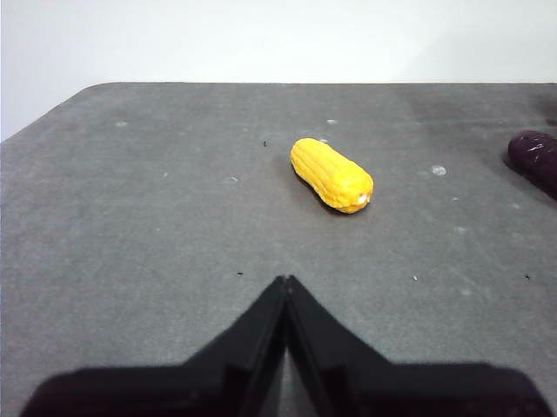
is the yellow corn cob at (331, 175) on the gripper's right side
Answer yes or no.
yes
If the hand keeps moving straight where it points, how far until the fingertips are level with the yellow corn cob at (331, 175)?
250 millimeters
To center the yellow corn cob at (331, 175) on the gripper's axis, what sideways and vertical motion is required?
right 42 millimeters, then down 29 millimeters
